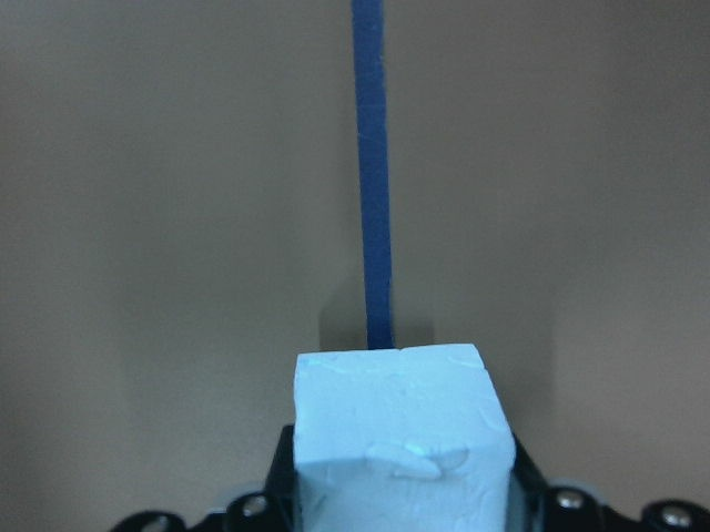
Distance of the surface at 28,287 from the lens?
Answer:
7.6 in
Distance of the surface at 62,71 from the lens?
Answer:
6.8 in
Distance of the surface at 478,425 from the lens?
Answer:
5.2 in
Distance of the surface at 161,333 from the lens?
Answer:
7.6 in
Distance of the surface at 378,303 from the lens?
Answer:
7.3 in
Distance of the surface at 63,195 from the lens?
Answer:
7.2 in
